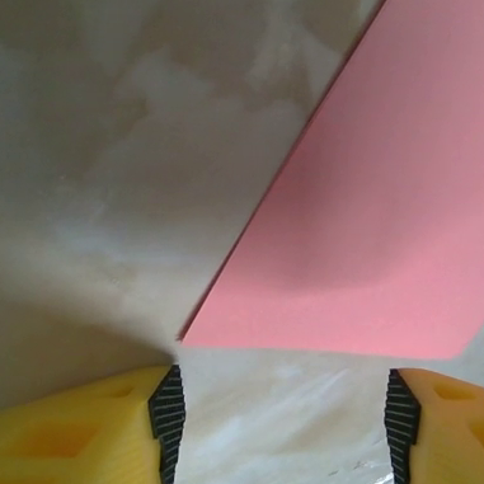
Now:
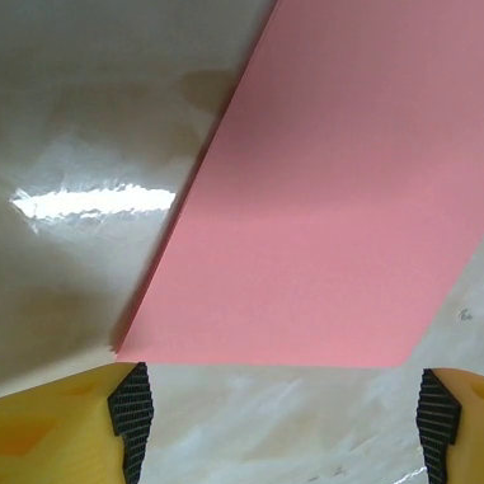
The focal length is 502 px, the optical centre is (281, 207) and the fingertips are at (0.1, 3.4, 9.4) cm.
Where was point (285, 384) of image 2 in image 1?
[330, 375]
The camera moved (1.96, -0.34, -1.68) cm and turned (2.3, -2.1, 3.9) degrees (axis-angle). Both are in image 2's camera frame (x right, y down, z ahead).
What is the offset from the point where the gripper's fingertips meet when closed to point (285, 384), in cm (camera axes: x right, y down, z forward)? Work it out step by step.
Same point in image 1: (330, 375)
Lens distortion: small
Corrected for the turn = (330, 375) rotated by (-2.3, 2.1, -3.9) degrees = (362, 394)
Shift in x = 362 - 285 = 77 px
Pixels from centre = 362 - 281 = 81 px
Depth = (focal length × move right - pixels from centre × move ahead) / shift = (502 × 1.96 - 81 × (-1.68)) / 77 = (983.92 - (-136.08)) / 77 = 1120 / 77 = 14.5 cm
Right of the camera = (x - centre x) × depth / focal length = (285 - 281) × 14.5 / 502 = 0.1 cm
Down from the camera = (y - centre y) × depth / focal length = (384 - 207) × 14.5 / 502 = 5.1 cm
Offset = (right, down, depth) - fingertips = (0.1, 5.1, 14.5) - (0.1, 3.4, 9.4) = (0.0, 1.7, 5.1) cm
Between the fingers? no
